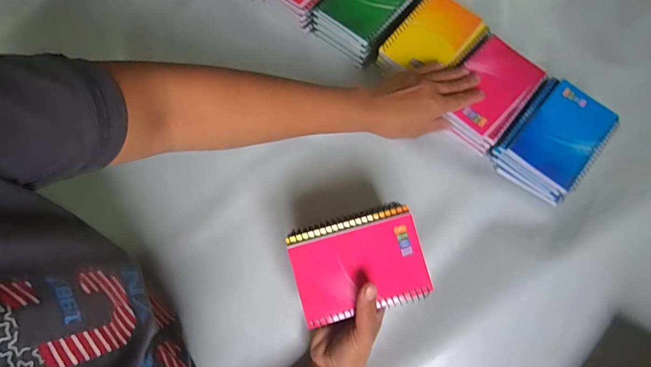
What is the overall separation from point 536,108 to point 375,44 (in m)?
0.217

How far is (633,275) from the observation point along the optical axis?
1.416 ft

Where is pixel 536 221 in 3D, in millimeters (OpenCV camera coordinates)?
(259, 46, 456)

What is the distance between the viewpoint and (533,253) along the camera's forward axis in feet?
1.442

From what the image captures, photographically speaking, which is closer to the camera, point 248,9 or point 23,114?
point 23,114

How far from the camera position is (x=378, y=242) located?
37.6 cm

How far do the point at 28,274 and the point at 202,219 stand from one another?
0.818 feet

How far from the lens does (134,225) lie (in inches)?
16.86

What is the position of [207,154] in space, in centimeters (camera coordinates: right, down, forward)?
(-14.2, -3.5, 45.0)

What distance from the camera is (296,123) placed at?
364mm

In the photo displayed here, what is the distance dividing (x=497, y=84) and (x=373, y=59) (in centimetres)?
16.7

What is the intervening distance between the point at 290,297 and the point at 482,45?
400mm

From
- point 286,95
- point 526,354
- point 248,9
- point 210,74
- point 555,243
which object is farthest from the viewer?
point 248,9

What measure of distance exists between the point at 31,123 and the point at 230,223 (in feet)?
0.883

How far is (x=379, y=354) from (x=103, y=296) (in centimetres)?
28.3

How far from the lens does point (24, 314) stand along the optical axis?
0.609 ft

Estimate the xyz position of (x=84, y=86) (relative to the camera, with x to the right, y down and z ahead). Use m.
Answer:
(-0.154, -0.062, 0.238)

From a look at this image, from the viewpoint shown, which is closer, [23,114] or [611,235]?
[23,114]

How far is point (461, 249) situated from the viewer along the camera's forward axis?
0.447m

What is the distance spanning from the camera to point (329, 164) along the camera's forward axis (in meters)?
0.470

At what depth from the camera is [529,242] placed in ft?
1.462

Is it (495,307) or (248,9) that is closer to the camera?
(495,307)

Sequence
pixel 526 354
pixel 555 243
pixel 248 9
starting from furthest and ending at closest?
pixel 248 9, pixel 555 243, pixel 526 354
